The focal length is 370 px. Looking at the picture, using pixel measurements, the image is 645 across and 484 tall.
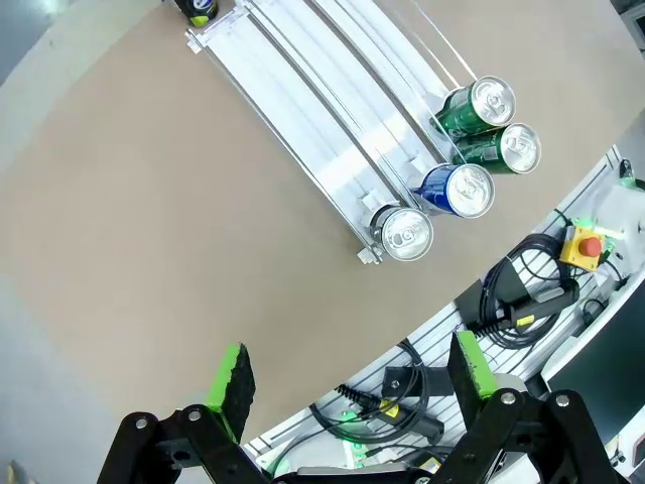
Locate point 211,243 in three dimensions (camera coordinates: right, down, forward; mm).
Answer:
(-145, -2, 464)

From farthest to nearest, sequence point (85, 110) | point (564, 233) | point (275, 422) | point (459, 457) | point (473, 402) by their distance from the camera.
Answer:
1. point (564, 233)
2. point (275, 422)
3. point (85, 110)
4. point (473, 402)
5. point (459, 457)

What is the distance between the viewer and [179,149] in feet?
1.45

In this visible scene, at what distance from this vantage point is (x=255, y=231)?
1.525 ft

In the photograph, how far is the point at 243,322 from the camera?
19.04 inches

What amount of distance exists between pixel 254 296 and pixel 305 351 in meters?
0.10

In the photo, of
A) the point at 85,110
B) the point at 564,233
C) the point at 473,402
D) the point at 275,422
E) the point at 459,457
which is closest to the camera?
the point at 459,457

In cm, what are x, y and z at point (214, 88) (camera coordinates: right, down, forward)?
(-14.0, -20.4, 43.2)

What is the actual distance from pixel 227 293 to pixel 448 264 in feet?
1.00

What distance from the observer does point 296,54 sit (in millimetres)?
425

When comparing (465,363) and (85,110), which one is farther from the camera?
(85,110)

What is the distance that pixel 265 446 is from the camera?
0.67m

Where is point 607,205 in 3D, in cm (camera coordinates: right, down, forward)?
(59.4, -8.3, 59.2)

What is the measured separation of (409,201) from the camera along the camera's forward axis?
460mm

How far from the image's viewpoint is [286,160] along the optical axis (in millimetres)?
452

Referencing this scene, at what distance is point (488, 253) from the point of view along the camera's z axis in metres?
0.48

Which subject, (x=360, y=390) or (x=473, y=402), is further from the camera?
(x=360, y=390)

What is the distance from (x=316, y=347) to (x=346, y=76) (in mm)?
365

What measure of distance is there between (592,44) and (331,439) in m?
0.89

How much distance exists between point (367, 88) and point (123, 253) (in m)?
0.40

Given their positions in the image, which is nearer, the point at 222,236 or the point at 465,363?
the point at 465,363

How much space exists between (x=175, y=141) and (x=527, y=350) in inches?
29.92

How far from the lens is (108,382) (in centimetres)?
49.2
